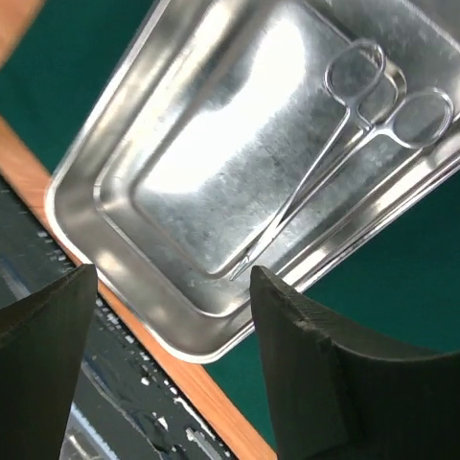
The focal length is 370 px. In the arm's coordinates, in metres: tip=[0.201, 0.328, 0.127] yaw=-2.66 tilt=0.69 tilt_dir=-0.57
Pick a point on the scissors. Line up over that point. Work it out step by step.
Scissors: at (370, 48)
Going straight down, the gripper lands at: (242, 213)
Offset right in the picture ≈ 0.066 m
Offset up in the picture ≈ 0.098 m
Picture right, in the arm's axes = (cos(yaw), sin(yaw)) = (cos(-2.66), sin(-2.66)) = (-0.886, -0.463)
Picture up, in the arm's axes = (-sin(yaw), cos(yaw)) = (0.463, -0.886)
Move = offset right × picture right + offset up × picture up = 0.066 × (-0.886, -0.463) + 0.098 × (0.463, -0.886) = (-0.013, -0.117) m
Target = tip + move = (0.201, 0.328) + (-0.013, -0.117) = (0.188, 0.211) m
Length of the move = √((-0.013)² + (-0.117)²) = 0.118 m
Lined up before moving (within 0.02 m)? 0.118 ≥ 0.02, so no
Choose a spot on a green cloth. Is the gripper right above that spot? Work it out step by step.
Green cloth: at (417, 285)
Going straight down, the gripper lands at: (242, 213)
Offset right in the picture ≈ 0.108 m
Offset up in the picture ≈ -0.031 m
Picture right, in the arm's axes = (cos(yaw), sin(yaw)) = (cos(-2.66), sin(-2.66)) = (-0.886, -0.463)
Picture up, in the arm's axes = (-sin(yaw), cos(yaw)) = (0.463, -0.886)
Move = offset right × picture right + offset up × picture up = 0.108 × (-0.886, -0.463) + (-0.031) × (0.463, -0.886) = (-0.110, -0.023) m
Target = tip + move = (0.201, 0.328) + (-0.110, -0.023) = (0.091, 0.305) m
Length of the move = √((-0.110)² + (-0.023)²) = 0.112 m
Lined up (within 0.02 m)? 0.112 ≥ 0.02, so no
